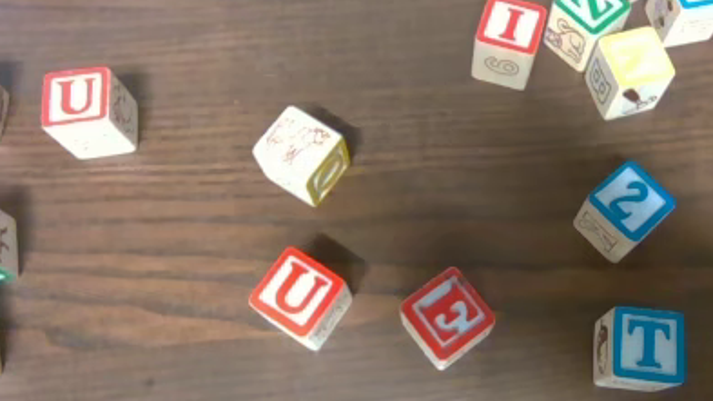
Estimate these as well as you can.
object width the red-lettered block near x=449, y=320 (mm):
31
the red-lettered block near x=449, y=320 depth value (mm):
243
